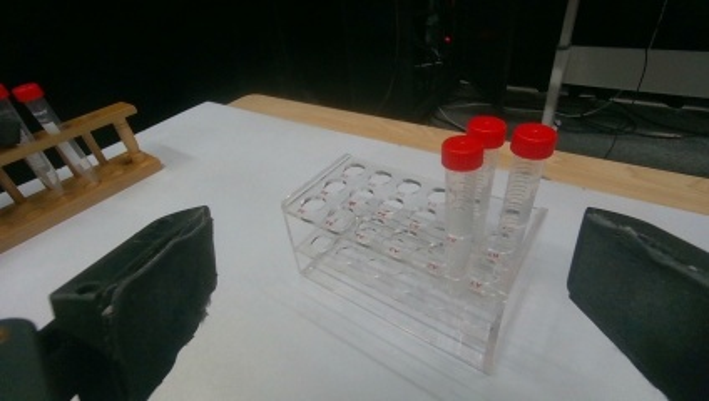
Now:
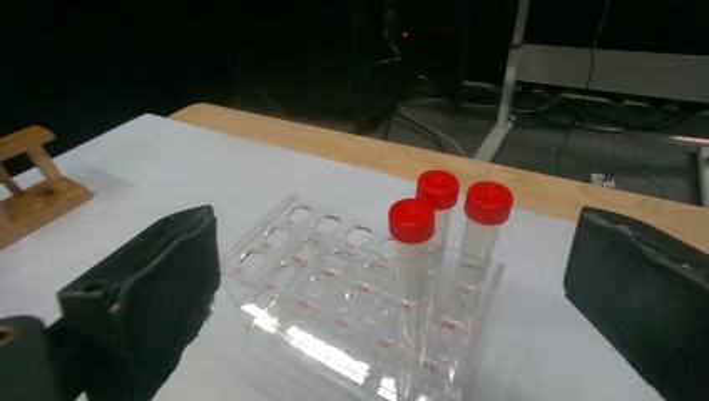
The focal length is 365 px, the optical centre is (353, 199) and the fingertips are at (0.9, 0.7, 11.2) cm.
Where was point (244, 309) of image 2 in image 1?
[301, 254]
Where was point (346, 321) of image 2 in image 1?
[399, 250]
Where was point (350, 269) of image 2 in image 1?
[401, 212]
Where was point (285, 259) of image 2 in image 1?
[341, 204]
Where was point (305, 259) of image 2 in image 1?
[360, 203]
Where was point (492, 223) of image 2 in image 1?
[536, 157]
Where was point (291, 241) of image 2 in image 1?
[346, 190]
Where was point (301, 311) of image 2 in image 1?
[358, 241]
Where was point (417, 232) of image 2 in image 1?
[467, 160]
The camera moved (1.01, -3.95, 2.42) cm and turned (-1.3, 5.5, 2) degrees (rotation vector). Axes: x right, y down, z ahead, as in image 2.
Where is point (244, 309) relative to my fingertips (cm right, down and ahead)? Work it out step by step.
Same point in image 1: (301, 254)
Lens distortion: small
Corrected for the turn = (301, 254) rotated by (1.3, -5.5, -2) degrees = (267, 249)
Shift in y = 249 - 309 = -60 px
Pixels from centre = 249 - 199 = 50 px
Depth = (focal length * move down - pixels from centre * move ahead) / shift = (365 * (-3.95) - 50 * 2.42) / (-60) = (-1441.75 - 121) / (-60) = -1562.75 / (-60) = 26.0 cm
Right of the camera = (x - centre x) * depth / focal length = (244 - 353) * 26.0 / 365 = -7.8 cm
Down from the camera = (y - centre y) * depth / focal length = (309 - 199) * 26.0 / 365 = 7.8 cm
From the fingertips = (right, down, depth) - fingertips = (-7.8, 7.8, 26.0) - (0.9, 0.7, 11.2) = (-8.7, 7.1, 14.8) cm
Would the fingertips close on that exact spot? no
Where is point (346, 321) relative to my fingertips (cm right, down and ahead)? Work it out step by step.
Same point in image 1: (399, 250)
Lens distortion: small
Corrected for the turn = (399, 250) rotated by (1.3, -5.5, -2) degrees = (365, 240)
Shift in y = 240 - 321 = -81 px
Pixels from centre = 240 - 199 = 41 px
Depth = (focal length * move down - pixels from centre * move ahead) / shift = (365 * (-3.95) - 41 * 2.42) / (-81) = (-1441.75 - 99.22) / (-81) = -1540.97 / (-81) = 19.0 cm
Right of the camera = (x - centre x) * depth / focal length = (346 - 353) * 19.0 / 365 = -0.4 cm
Down from the camera = (y - centre y) * depth / focal length = (321 - 199) * 19.0 / 365 = 6.4 cm
From the fingertips = (right, down, depth) - fingertips = (-0.4, 6.4, 19.0) - (0.9, 0.7, 11.2) = (-1.3, 5.7, 7.8) cm
Would the fingertips close on that exact spot? no
